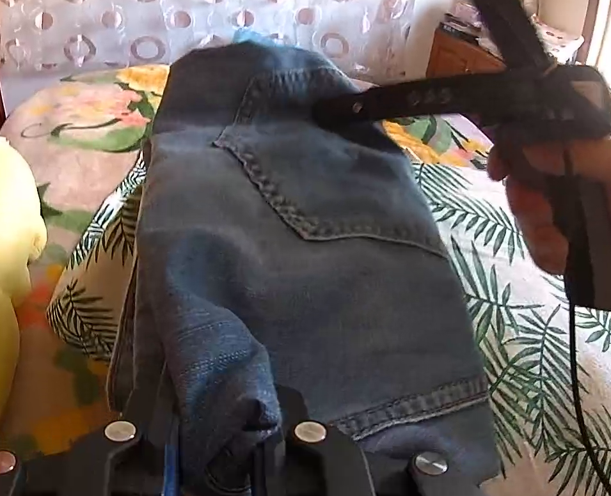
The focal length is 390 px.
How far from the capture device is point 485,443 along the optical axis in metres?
0.134

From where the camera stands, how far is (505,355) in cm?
19.4

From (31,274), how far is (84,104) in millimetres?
543

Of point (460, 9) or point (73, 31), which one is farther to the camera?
point (460, 9)

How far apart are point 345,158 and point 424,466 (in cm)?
15.5

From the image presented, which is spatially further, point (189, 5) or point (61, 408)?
point (189, 5)

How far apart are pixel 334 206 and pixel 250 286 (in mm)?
59

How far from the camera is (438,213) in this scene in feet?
0.896

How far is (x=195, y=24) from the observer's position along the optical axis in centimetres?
158.0

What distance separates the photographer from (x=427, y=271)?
170 mm

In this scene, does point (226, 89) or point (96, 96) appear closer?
point (226, 89)

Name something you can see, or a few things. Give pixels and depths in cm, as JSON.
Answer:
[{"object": "jeans", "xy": [290, 248], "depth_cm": 15.3}, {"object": "leaf-print bedspread", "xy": [546, 344], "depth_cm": 20.8}]

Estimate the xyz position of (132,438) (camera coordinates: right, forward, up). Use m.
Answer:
(-0.034, 0.068, -0.039)

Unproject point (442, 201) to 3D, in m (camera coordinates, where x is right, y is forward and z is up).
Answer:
(0.104, 0.286, 0.035)

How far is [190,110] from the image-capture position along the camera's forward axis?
0.649ft

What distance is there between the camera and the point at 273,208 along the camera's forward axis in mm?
161

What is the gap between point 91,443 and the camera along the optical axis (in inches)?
2.49

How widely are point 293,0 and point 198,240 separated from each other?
75.20 inches
